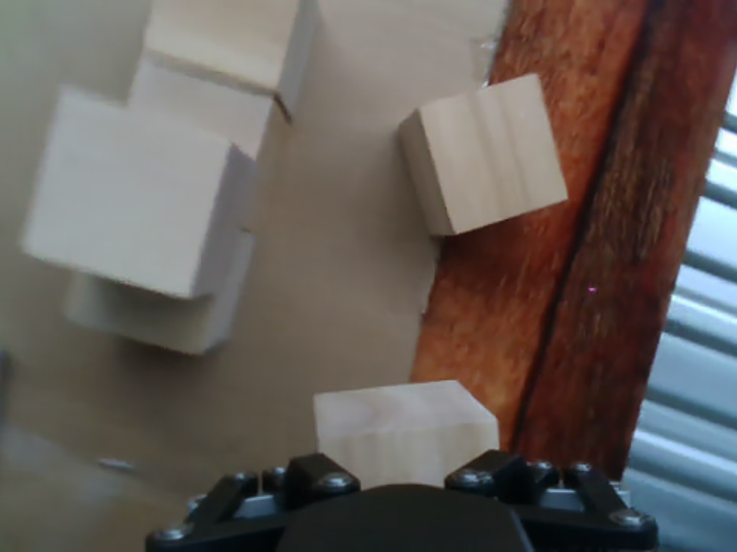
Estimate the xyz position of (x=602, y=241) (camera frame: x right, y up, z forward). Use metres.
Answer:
(0.130, 0.019, 0.377)

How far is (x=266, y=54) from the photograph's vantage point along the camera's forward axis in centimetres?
30.8

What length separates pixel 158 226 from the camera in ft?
0.833

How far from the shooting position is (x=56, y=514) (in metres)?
0.383

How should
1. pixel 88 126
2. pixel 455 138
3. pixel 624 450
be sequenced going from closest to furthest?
pixel 88 126 → pixel 455 138 → pixel 624 450

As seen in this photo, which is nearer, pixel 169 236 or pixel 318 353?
pixel 169 236

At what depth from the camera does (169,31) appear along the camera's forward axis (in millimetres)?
308

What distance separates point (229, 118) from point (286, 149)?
0.210ft

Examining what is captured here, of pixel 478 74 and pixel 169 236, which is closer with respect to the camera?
pixel 169 236

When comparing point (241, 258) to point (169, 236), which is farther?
point (241, 258)

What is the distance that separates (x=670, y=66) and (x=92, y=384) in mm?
355

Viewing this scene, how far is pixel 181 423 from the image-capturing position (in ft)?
1.242

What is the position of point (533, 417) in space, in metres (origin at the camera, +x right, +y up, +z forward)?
(0.092, -0.079, 0.381)

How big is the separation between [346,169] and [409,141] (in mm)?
42

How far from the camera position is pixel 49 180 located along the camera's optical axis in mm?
254

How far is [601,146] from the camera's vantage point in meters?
0.376

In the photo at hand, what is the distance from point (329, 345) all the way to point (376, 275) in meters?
0.046

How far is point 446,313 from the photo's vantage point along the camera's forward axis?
37.9 cm

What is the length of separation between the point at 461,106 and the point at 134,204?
14.6 cm

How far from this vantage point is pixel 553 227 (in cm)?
37.7

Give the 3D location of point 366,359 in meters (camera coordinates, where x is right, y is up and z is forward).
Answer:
(-0.001, -0.045, 0.376)

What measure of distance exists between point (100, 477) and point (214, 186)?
0.208 m

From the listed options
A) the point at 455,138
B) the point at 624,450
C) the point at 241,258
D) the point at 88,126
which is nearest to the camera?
the point at 88,126
